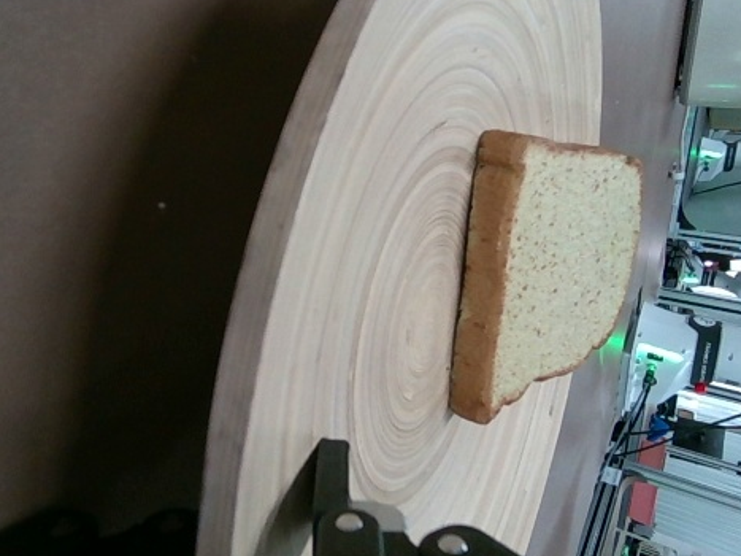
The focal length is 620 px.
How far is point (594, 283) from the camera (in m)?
0.270
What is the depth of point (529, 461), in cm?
30.8
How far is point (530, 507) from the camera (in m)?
0.320
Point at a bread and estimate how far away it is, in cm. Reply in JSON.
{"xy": [554, 221], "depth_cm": 23.1}
